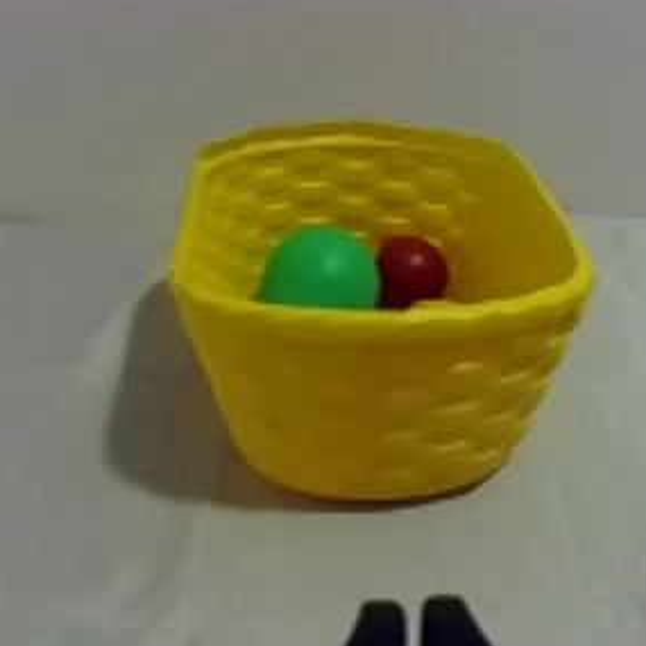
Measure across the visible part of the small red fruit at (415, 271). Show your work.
Real span ~ 4.2 cm
Edge pixels: (380, 273), (448, 270)
Apparent span = sqrt((448 - 380)**2 + (273 - 270)**2) = 68 px
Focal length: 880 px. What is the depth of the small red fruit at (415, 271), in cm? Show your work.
Distance from the camera = focal length * real span / apparent span = 880 * 4.2 / 68 = 54.4 cm
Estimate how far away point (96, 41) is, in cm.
63.2
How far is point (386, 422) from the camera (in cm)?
39.1
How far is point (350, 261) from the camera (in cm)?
49.8
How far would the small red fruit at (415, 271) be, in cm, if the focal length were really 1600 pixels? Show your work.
Distance from the camera = focal length * real span / apparent span = 1600 * 4.2 / 68 = 98.8 cm
